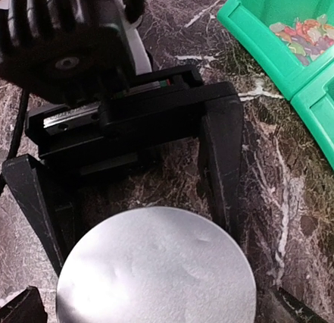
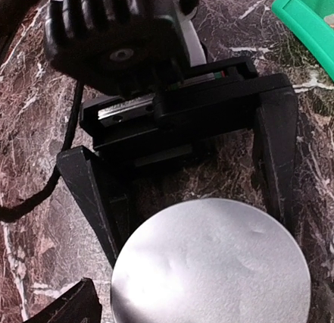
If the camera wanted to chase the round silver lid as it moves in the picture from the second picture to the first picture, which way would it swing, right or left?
Left.
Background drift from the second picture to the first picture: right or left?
Left.
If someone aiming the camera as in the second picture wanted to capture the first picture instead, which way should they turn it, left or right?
Right.
